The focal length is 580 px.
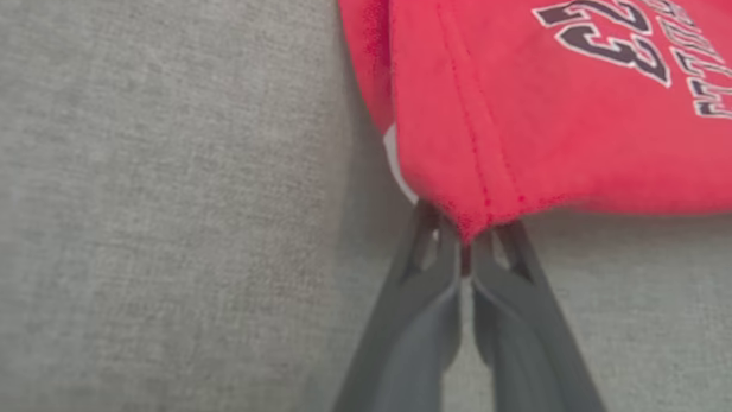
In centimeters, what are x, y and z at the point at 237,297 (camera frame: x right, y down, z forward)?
(-2.3, 1.7, 12.1)

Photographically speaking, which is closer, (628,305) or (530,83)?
(530,83)

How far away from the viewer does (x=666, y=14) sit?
156mm

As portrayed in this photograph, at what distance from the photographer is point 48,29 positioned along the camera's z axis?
0.12m

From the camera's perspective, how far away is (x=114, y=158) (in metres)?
0.12

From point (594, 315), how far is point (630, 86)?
0.06 metres

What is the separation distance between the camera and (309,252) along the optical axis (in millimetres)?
127

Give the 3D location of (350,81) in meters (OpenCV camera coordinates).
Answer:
(-0.004, -0.030, 0.143)

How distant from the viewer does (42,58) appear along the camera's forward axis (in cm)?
12.0

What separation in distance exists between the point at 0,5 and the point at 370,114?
0.08 metres

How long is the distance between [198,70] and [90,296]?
1.91 inches

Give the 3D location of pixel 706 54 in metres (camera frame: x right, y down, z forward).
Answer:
(0.097, -0.042, 0.152)

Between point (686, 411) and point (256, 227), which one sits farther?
point (686, 411)

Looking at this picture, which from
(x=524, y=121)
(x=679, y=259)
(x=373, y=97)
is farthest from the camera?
(x=679, y=259)

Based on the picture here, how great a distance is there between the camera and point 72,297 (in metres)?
0.11

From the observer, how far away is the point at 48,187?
4.49 inches

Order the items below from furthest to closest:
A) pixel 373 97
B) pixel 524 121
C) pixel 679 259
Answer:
pixel 679 259 → pixel 373 97 → pixel 524 121

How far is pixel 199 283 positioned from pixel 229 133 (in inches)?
1.21

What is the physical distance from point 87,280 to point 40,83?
0.04 m

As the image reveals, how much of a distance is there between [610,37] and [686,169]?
3.8cm

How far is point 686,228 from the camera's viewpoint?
171 mm

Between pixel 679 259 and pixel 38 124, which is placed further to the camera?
pixel 679 259

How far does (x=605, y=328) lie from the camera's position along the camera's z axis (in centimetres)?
15.1
